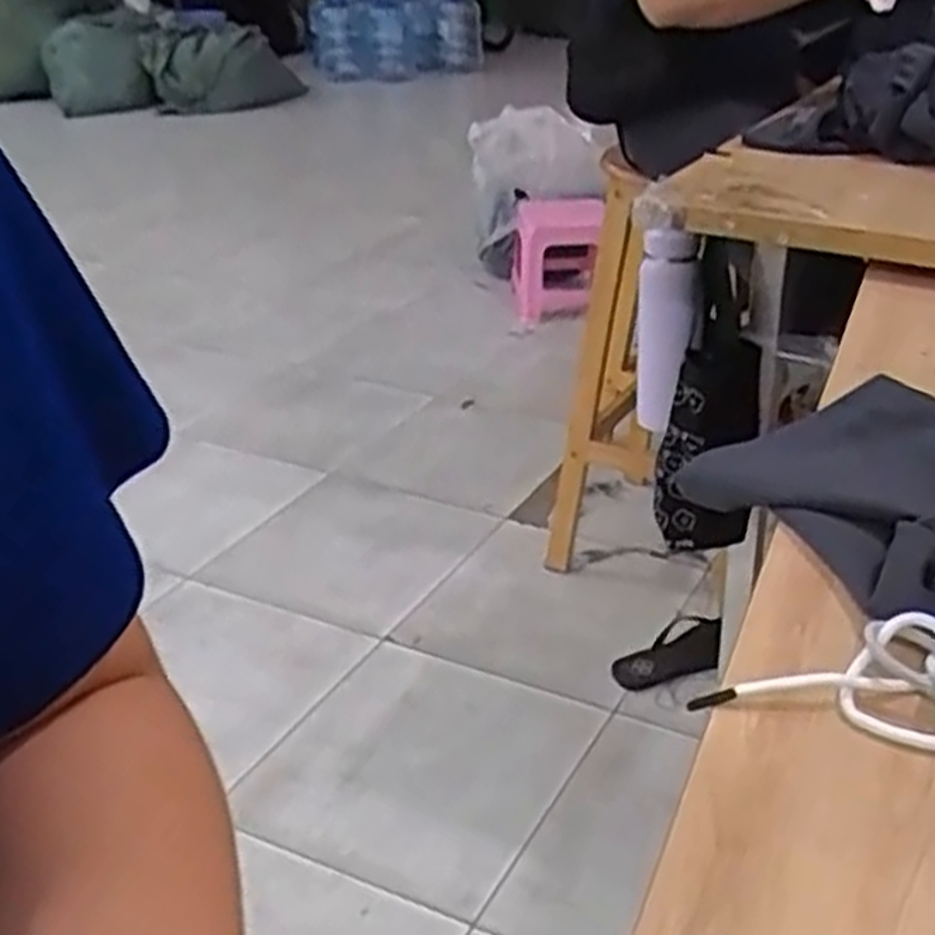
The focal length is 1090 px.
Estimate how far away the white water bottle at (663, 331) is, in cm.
132.2
